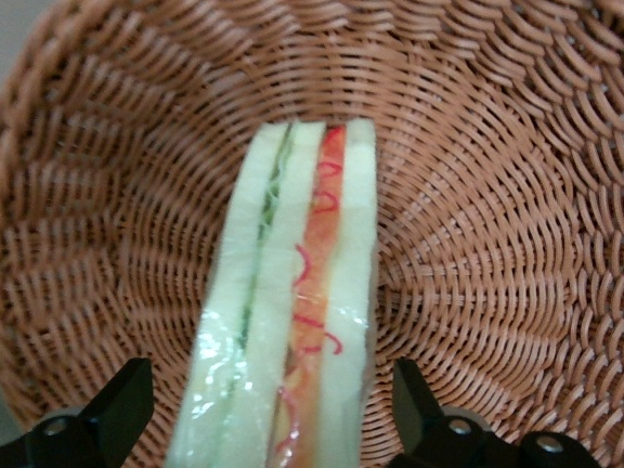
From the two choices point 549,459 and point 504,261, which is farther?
point 504,261

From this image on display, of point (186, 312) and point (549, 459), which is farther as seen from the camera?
point (186, 312)

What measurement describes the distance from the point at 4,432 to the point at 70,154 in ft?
0.62

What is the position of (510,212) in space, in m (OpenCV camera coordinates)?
(0.085, -0.009, 0.180)

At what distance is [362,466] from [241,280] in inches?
5.82

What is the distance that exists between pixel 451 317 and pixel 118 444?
0.465ft

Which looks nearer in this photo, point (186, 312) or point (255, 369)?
point (255, 369)

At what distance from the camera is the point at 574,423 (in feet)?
0.62

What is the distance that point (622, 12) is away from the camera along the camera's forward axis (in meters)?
0.13

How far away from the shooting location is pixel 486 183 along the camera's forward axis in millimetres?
178

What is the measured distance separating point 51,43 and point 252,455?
0.14 meters

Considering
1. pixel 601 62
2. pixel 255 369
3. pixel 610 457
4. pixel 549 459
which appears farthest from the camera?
pixel 610 457

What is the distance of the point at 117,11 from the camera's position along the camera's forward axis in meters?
0.14

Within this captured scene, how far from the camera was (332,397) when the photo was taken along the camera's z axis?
115 mm

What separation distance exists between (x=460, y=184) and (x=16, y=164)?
6.95 inches

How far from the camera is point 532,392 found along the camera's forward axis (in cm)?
20.2

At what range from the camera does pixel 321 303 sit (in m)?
0.13

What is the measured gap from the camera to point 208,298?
132 millimetres

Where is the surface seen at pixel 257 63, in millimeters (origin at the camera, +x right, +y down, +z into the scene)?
(-23, -72, 175)

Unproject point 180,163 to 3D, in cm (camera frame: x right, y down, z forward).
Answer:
(-5.9, -3.2, 18.9)

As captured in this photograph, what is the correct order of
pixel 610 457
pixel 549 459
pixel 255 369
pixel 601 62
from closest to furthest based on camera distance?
1. pixel 549 459
2. pixel 255 369
3. pixel 601 62
4. pixel 610 457

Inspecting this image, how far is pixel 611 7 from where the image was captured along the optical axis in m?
0.13

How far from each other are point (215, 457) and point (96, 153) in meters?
0.13
